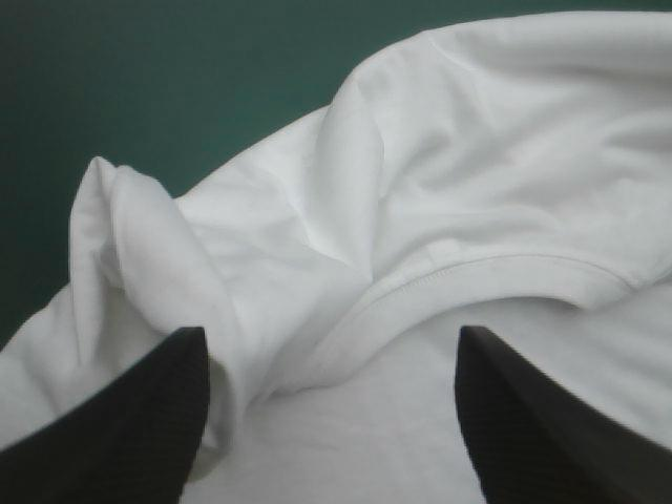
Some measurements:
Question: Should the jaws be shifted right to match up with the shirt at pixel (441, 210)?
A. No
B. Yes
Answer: B

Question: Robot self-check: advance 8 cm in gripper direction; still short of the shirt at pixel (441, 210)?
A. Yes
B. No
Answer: A

